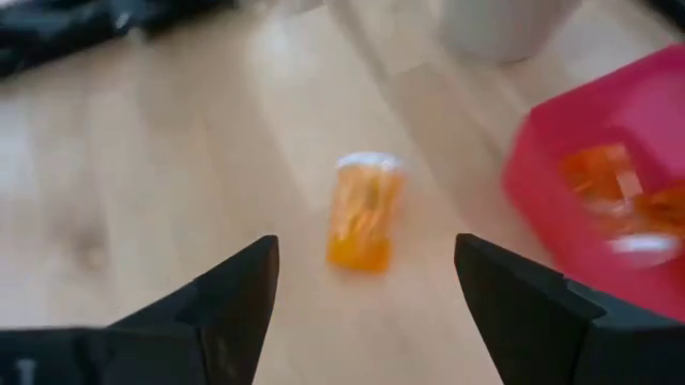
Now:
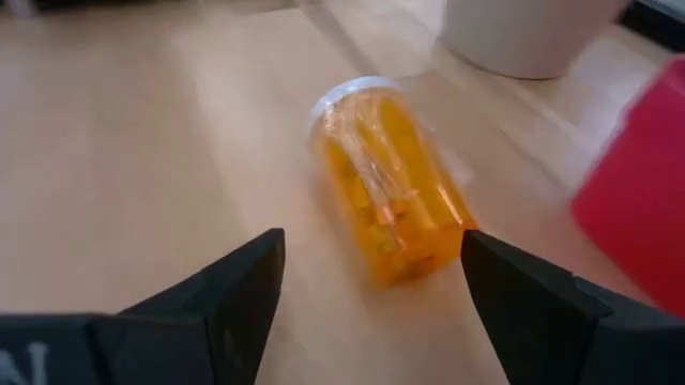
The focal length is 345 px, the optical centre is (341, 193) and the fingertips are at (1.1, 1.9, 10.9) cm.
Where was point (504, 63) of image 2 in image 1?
[487, 50]
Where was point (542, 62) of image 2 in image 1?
[515, 48]
